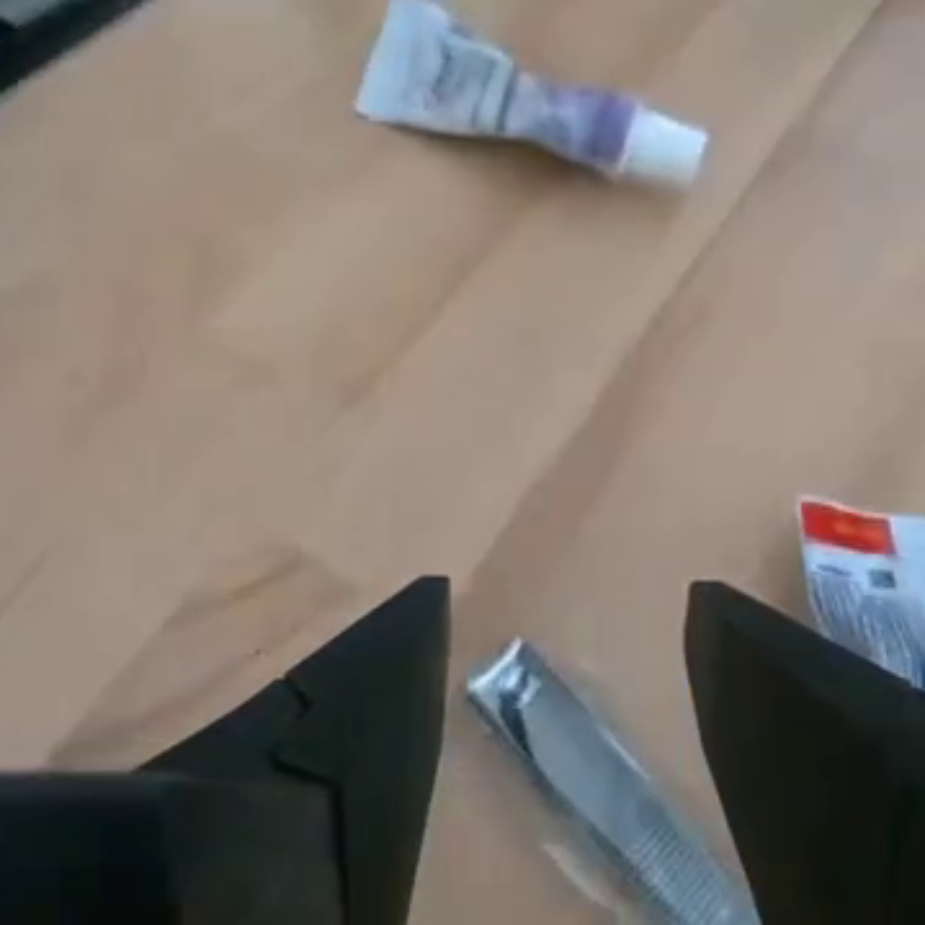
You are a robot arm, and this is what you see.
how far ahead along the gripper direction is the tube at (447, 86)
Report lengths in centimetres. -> ~15.9 centimeters.
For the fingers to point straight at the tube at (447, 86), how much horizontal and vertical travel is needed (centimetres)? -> Left by 2.7 centimeters and up by 7.3 centimeters.
